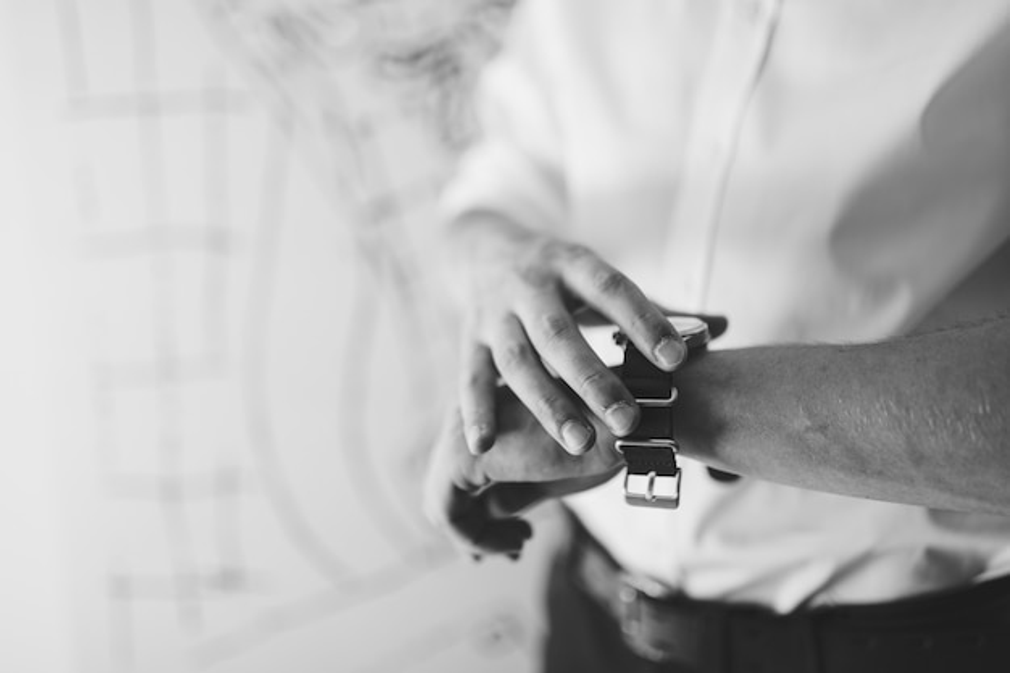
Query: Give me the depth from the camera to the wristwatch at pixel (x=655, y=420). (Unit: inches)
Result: 23.5in.
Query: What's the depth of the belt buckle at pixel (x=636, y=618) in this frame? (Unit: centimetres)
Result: 79.3cm.
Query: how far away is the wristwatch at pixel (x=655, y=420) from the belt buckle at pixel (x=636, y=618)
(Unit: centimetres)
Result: 23.6cm.
